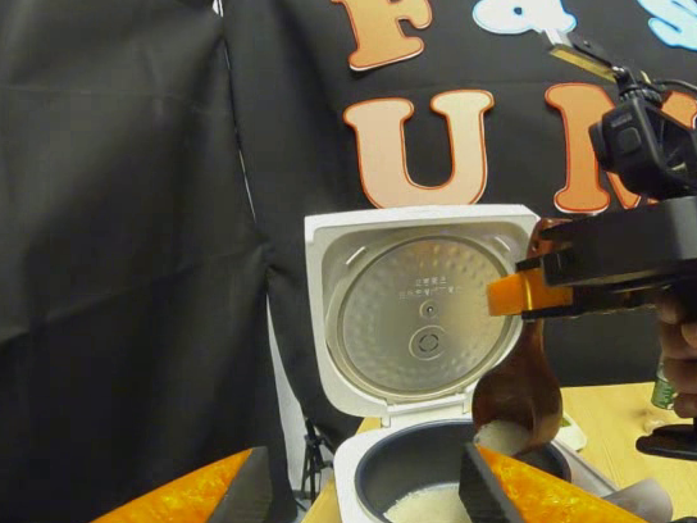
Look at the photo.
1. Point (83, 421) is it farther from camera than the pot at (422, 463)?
Yes.
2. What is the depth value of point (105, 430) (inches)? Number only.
21.4
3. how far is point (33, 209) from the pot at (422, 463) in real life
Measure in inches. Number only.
25.7
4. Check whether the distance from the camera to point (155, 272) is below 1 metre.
Yes.
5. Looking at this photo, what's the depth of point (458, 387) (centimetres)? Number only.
44.1
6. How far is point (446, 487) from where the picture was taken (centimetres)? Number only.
40.7
